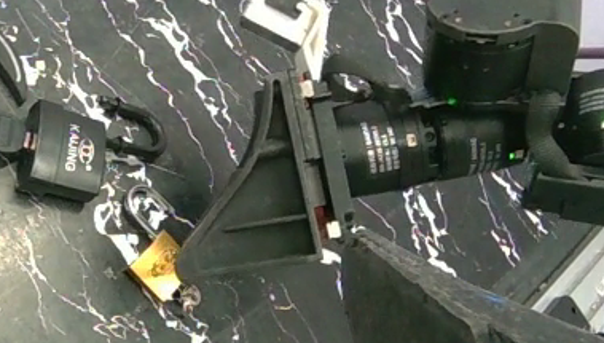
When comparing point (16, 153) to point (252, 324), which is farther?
point (252, 324)

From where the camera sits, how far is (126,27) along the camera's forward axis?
50.1 centimetres

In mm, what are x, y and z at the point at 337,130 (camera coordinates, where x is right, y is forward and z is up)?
(17, 387, 23)

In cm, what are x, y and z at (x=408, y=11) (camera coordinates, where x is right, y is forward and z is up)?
(10.5, 74.5, 16.4)

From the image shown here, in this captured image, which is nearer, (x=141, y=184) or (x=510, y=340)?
(x=510, y=340)

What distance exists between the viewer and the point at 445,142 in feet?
1.325

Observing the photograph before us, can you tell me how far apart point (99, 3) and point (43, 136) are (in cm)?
14.7

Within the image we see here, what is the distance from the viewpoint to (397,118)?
405 mm

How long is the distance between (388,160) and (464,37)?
3.24 inches

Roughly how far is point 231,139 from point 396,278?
0.407 m

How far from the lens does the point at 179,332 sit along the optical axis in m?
0.433

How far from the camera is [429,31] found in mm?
370

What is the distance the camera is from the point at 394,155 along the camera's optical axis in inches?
15.85

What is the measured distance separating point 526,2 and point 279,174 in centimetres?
14.4

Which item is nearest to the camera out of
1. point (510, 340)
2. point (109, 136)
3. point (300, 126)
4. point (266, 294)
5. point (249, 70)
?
point (510, 340)

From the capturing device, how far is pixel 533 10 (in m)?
0.353

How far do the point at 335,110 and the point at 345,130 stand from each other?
16 millimetres

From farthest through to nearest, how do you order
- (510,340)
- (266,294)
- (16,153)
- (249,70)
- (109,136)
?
(249,70) > (266,294) > (109,136) > (16,153) > (510,340)

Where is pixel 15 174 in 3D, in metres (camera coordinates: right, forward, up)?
(-0.175, 0.401, -0.002)

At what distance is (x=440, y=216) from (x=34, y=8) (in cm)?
38.8

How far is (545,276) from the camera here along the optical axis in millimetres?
704

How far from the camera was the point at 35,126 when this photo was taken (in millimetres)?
393

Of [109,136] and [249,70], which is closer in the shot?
[109,136]
